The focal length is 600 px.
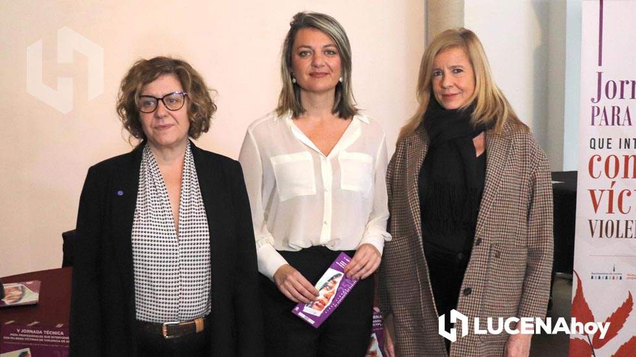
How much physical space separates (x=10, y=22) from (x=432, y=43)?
3.95m

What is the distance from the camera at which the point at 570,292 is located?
5379 mm

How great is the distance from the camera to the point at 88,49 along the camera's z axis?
4.90 m

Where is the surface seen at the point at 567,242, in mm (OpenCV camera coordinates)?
(1606, 411, 3879)

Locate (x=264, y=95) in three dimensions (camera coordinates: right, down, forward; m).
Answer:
(-0.45, -0.71, 5.11)

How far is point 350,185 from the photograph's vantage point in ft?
6.86

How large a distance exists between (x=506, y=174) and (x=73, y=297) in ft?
4.82

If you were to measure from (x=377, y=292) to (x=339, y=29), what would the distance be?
1.03 m

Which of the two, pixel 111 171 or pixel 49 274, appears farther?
pixel 49 274

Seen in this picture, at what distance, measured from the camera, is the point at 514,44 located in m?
5.20

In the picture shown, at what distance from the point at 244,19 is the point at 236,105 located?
72 centimetres

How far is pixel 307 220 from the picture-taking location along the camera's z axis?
2053 mm

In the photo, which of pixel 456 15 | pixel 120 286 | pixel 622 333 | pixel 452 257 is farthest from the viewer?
pixel 456 15

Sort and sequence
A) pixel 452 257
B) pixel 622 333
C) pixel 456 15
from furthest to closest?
pixel 456 15 > pixel 622 333 > pixel 452 257

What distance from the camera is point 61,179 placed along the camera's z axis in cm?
500

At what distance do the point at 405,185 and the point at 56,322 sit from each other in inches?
62.1

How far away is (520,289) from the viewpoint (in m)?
2.15

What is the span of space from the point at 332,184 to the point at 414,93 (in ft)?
11.0

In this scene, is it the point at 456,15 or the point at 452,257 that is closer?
the point at 452,257

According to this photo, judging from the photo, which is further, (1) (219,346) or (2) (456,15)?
(2) (456,15)

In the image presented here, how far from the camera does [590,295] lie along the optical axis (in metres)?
3.13

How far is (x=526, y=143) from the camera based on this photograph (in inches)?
84.6

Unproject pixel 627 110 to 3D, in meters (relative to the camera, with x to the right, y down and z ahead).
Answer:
(1.53, -0.34, 2.98)
